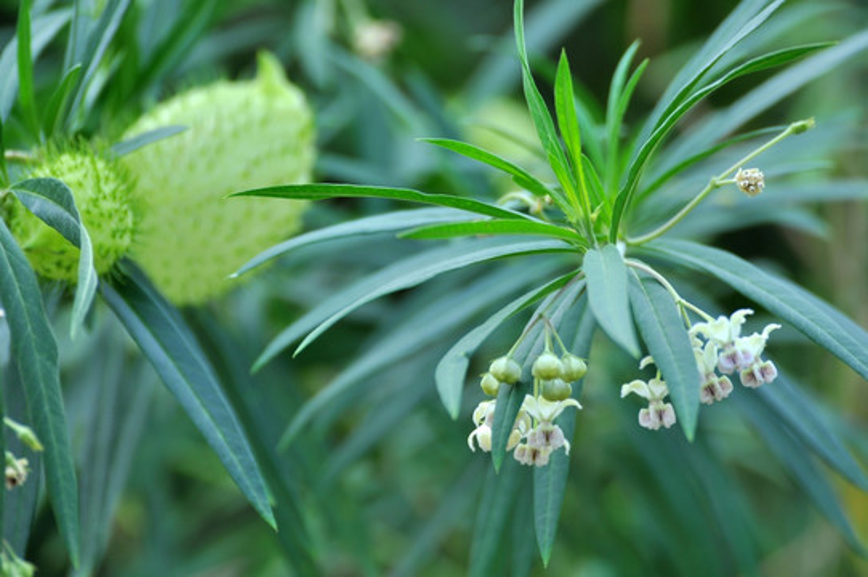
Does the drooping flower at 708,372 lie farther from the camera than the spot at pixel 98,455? no
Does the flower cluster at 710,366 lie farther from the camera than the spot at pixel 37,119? no
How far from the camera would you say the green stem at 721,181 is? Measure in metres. 0.369 m
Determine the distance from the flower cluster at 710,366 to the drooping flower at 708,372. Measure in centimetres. 0.2 cm
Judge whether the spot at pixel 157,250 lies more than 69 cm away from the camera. no
